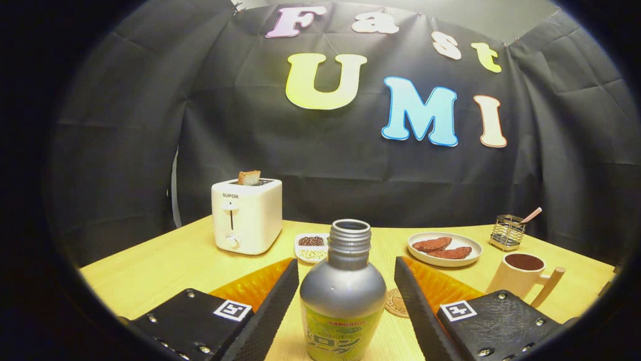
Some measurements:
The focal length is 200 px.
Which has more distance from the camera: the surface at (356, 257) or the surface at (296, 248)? I'd go with the surface at (296, 248).
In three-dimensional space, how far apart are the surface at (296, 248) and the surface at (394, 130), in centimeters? Around 55.5 centimeters, point to point.
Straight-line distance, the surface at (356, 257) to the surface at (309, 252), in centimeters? Roughly 32.6 centimeters in a straight line.
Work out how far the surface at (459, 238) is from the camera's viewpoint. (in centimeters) About 44.5 centimeters.
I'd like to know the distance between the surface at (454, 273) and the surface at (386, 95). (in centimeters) Around 69.5 centimeters.
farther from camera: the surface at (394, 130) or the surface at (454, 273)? My answer is the surface at (394, 130).
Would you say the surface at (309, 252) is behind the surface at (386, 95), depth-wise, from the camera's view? nope
